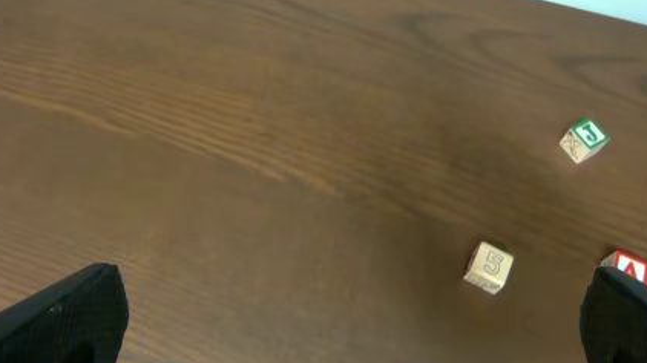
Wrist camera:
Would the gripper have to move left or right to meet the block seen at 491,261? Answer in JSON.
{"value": "right"}
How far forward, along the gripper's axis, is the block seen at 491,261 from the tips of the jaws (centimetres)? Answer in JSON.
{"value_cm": 26}
